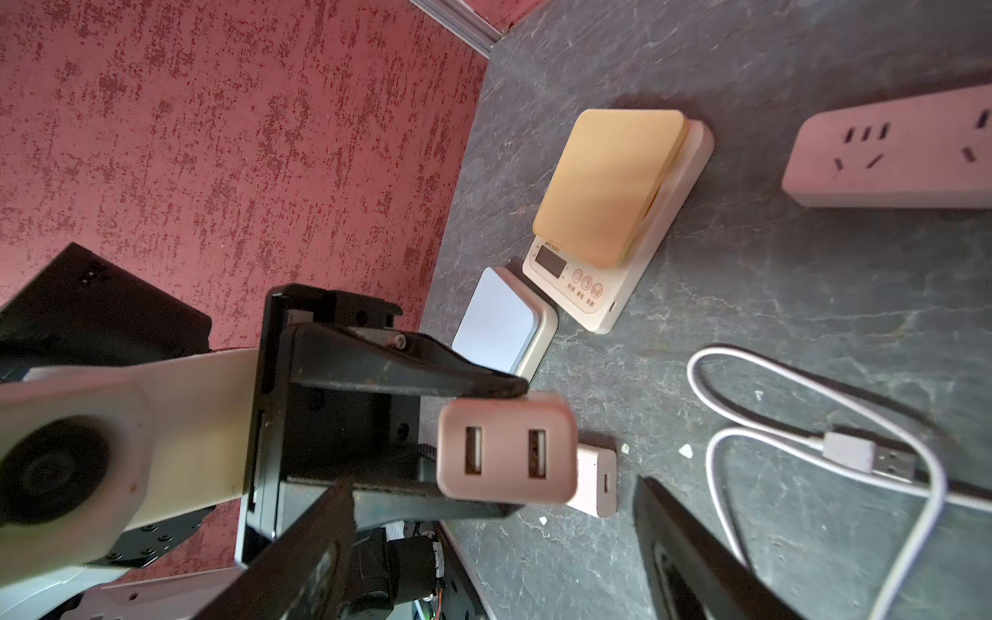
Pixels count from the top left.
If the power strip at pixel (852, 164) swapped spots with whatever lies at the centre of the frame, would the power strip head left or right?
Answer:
left
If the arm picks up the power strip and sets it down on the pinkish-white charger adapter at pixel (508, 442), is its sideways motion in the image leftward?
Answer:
yes
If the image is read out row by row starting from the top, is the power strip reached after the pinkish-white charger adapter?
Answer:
no
